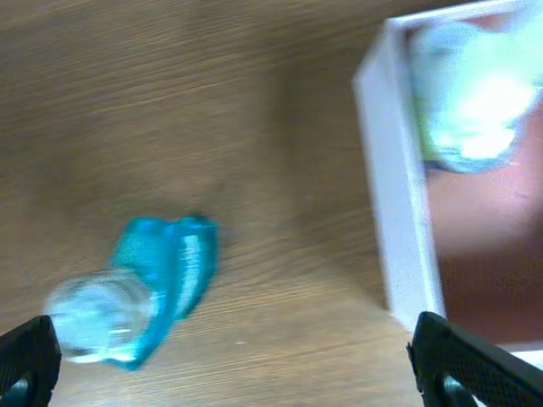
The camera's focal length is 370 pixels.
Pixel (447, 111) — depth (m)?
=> 0.186 metres
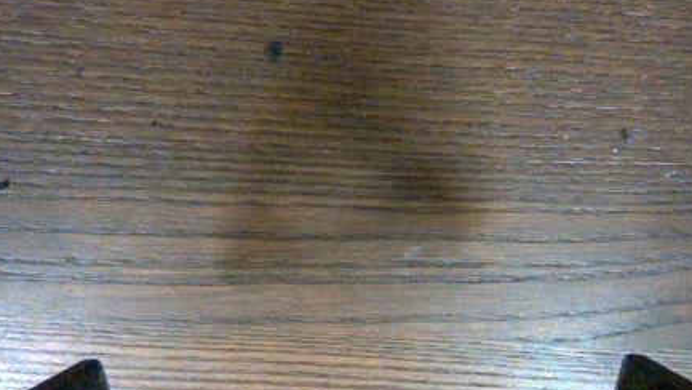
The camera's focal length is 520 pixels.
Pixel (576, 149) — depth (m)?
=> 0.119 metres
